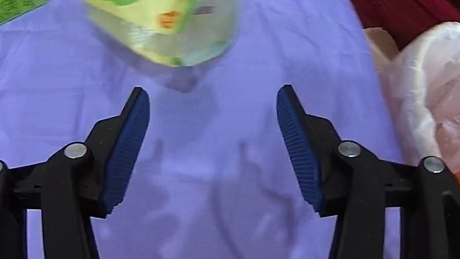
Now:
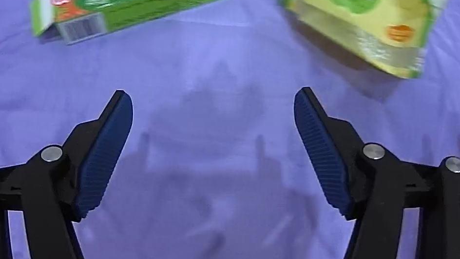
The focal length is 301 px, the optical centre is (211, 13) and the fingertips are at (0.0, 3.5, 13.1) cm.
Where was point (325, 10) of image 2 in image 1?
[97, 7]
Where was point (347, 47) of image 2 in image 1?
[119, 39]
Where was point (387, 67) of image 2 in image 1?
[154, 56]
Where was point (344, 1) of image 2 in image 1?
out of view
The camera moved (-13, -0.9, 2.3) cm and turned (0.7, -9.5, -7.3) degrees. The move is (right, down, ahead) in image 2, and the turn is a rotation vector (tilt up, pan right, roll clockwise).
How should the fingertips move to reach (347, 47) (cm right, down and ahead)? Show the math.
Match in image 1: (119, 39)
Lens distortion: too large to triangulate
Depth ≈ 19.7 cm
Right of the camera ≈ 9.6 cm
Down from the camera ≈ 2.4 cm
Offset = (right, down, depth) - fingertips = (9.6, 2.4, 19.7) - (0.0, 3.5, 13.1) = (9.6, -1.1, 6.6) cm
Would the fingertips close on that exact spot? no
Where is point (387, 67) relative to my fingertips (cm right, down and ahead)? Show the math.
Match in image 1: (154, 56)
Lens distortion: too large to triangulate
Depth ≈ 17.8 cm
Right of the camera ≈ 12.0 cm
Down from the camera ≈ 3.7 cm
Offset = (right, down, depth) - fingertips = (12.0, 3.7, 17.8) - (0.0, 3.5, 13.1) = (12.0, 0.2, 4.7) cm
Would the fingertips close on that exact spot? no
